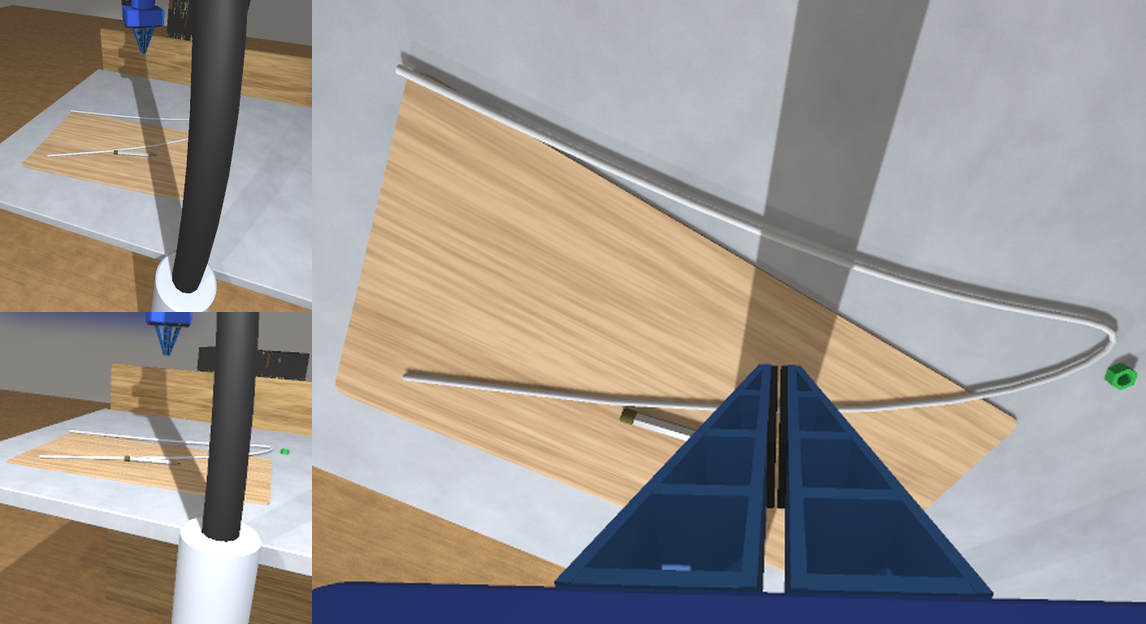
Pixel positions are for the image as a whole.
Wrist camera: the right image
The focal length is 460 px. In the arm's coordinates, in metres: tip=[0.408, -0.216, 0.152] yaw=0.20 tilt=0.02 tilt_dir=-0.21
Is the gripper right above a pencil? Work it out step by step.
Pencil: at (656, 424)
Going straight down, the gripper lands at: (778, 208)
Error right in the picture ≈ -0.087 m
Error up in the picture ≈ -0.158 m
Picture right, in the arm's axes = (cos(yaw), sin(yaw)) = (cos(0.20), sin(0.20)) = (0.980, 0.199)
Picture up, in the arm's axes = (-sin(yaw), cos(yaw)) = (-0.199, 0.980)
Move = error right × picture right + error up × picture up = -0.087 × (0.980, 0.199) + (-0.158) × (-0.199, 0.980) = (-0.054, -0.172) m
New position = tip + move = (0.408, -0.216) + (-0.054, -0.172) = (0.354, -0.388) m
Length of the move = √((-0.054)² + (-0.172)²) = 0.180 m
Lined up (within 0.02 m)? 0.180 ≥ 0.02, so no
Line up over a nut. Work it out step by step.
Nut: at (1117, 378)
Going straight down, the gripper lands at: (778, 208)
Error right in the picture ≈ 0.240 m
Error up in the picture ≈ -0.113 m
Picture right, in the arm's axes = (cos(yaw), sin(yaw)) = (cos(0.20), sin(0.20)) = (0.980, 0.199)
Picture up, in the arm's axes = (-sin(yaw), cos(yaw)) = (-0.199, 0.980)
Move = error right × picture right + error up × picture up = 0.240 × (0.980, 0.199) + (-0.113) × (-0.199, 0.980) = (0.258, -0.063) m
New position = tip + move = (0.408, -0.216) + (0.258, -0.063) = (0.666, -0.279) m
Length of the move = √(0.258² + (-0.063)²) = 0.266 m
Already lined up (within 0.02 m)? 0.266 ≥ 0.02, so no
